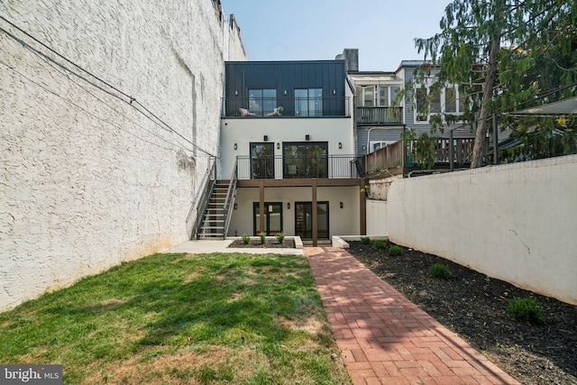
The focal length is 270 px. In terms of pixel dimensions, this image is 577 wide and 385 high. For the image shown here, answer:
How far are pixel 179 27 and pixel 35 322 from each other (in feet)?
27.8

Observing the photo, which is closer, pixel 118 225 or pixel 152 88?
pixel 118 225

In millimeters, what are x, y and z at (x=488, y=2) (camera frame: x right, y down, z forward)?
(4870, -4639, 6598)

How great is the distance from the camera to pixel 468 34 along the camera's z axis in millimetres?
6977

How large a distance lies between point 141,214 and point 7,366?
4.25 m

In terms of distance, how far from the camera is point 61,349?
2.44 metres

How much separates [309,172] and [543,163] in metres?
9.80

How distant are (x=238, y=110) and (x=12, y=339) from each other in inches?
507

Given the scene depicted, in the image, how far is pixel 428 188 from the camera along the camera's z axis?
22.2 feet

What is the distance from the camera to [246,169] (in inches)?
523

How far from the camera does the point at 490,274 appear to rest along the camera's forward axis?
470cm

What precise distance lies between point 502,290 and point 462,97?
618cm

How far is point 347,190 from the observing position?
43.4 feet

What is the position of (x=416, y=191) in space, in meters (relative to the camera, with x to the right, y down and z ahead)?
(3.47, -0.02, 7.36)

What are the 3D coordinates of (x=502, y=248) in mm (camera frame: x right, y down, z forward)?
(3525, 920, 4453)

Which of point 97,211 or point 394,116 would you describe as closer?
point 97,211

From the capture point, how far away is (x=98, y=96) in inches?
190

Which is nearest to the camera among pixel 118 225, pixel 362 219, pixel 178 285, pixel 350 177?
pixel 178 285

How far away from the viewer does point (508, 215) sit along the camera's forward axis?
4.36 m

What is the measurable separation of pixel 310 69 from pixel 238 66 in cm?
382

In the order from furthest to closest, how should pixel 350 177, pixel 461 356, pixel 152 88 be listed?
1. pixel 350 177
2. pixel 152 88
3. pixel 461 356

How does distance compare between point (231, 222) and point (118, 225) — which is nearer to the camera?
point (118, 225)

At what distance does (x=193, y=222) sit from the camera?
941 centimetres
